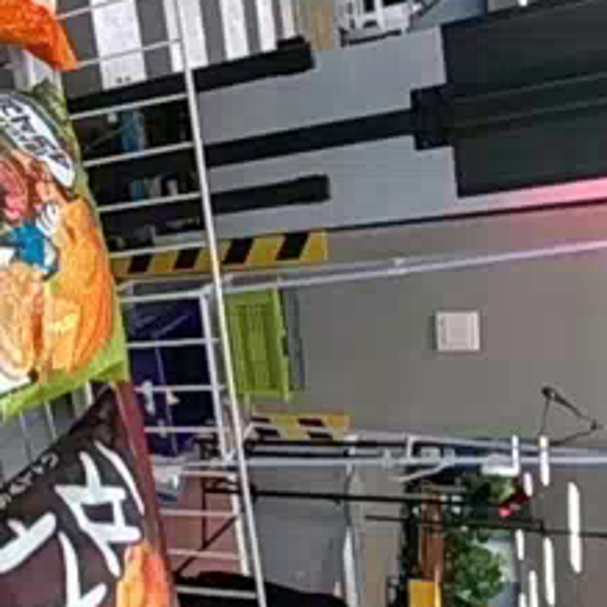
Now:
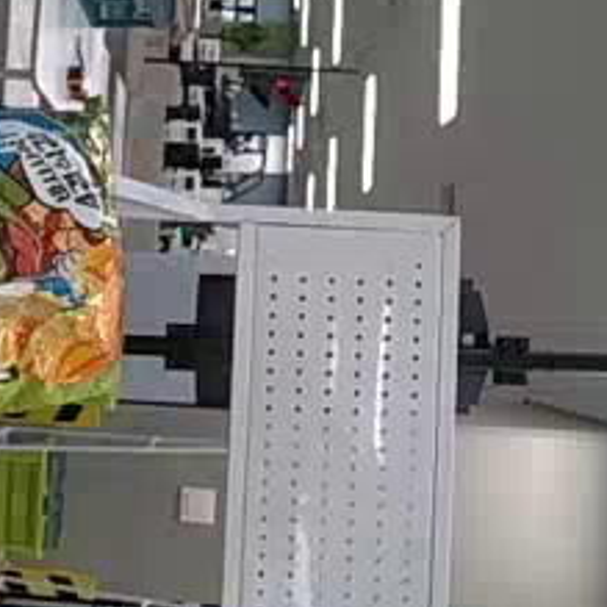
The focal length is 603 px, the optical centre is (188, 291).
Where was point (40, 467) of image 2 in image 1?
[272, 305]
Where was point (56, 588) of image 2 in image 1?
[309, 431]
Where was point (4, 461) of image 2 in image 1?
[233, 305]
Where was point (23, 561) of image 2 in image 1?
[270, 406]
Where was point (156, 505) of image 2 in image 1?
[407, 336]
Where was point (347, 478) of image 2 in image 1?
out of view
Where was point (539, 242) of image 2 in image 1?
out of view
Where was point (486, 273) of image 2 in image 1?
out of view
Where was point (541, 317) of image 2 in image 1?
out of view
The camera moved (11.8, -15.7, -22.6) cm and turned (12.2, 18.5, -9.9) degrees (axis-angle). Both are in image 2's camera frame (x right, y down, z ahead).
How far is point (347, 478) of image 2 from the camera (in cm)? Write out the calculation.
Match in image 1: out of view, so can't triangulate
Depth ≈ 52.4 cm
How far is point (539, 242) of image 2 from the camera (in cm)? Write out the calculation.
Match in image 1: out of view, so can't triangulate
Depth ≈ 275.8 cm
